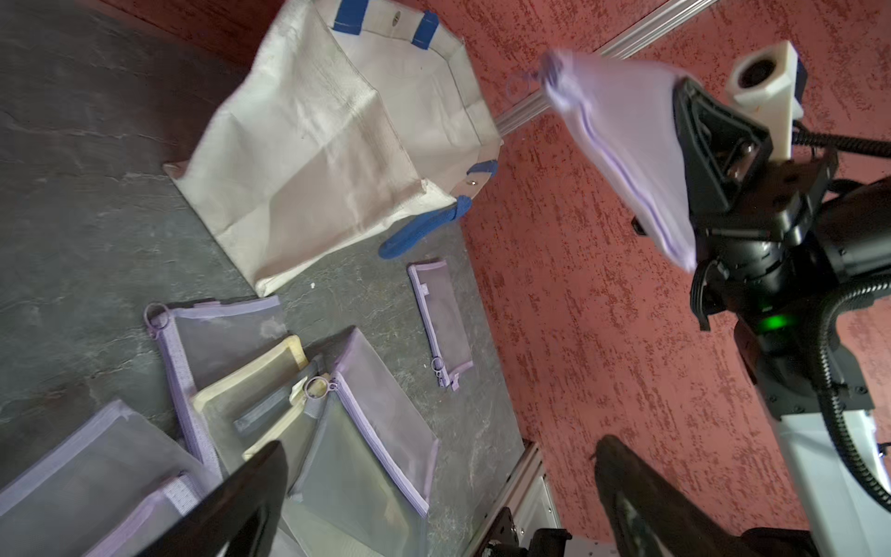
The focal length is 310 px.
### how much further forward from fingertips to the bag near <351, 138>
Tell me briefly.
Something like 0.206m.

### Lateral offset, tool tip to the bag near <351, 138>? Tell me briefly.
Approximately 0.073m left.

### In the wrist cam, what up/down offset separates the end effector's pointing axis from the bag near <351, 138>? Tell me briefly.
0.068m up relative to the gripper axis.

